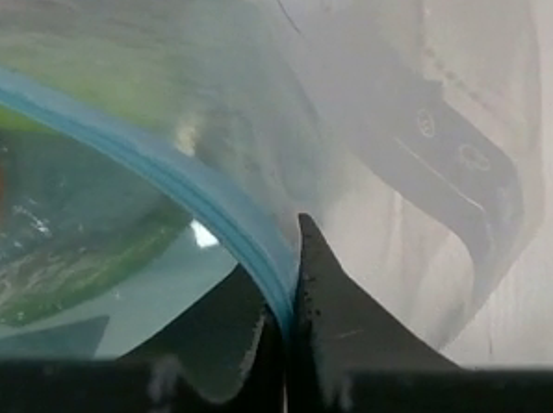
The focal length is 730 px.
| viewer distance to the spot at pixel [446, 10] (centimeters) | 37.7 |
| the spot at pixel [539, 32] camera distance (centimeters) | 37.6 |
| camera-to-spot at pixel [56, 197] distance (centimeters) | 36.8 |
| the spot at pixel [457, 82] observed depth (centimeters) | 36.8 |
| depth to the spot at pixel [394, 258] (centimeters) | 38.8 |
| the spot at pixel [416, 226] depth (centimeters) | 38.2 |
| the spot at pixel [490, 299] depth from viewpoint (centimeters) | 40.5 |
